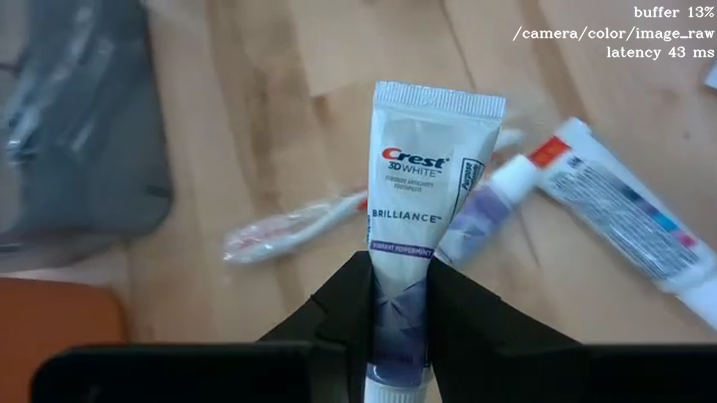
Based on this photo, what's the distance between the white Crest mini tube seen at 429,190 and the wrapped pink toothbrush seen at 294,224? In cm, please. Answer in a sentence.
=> The straight-line distance between the white Crest mini tube seen at 429,190 and the wrapped pink toothbrush seen at 294,224 is 12.0 cm.
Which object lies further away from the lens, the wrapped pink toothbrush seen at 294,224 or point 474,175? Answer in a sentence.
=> Of the wrapped pink toothbrush seen at 294,224 and point 474,175, the more remote from the camera is the wrapped pink toothbrush seen at 294,224.
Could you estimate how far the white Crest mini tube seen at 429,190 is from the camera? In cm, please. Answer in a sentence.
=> The estimated depth of the white Crest mini tube seen at 429,190 from the camera is 9.1 cm.
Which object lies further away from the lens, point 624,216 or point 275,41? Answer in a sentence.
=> Of point 624,216 and point 275,41, the one farther from the camera is point 275,41.
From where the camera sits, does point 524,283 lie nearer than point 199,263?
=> Yes.
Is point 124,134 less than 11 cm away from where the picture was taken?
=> No.
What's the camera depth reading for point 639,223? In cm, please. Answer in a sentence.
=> Point 639,223 sits 14.4 cm from the camera.
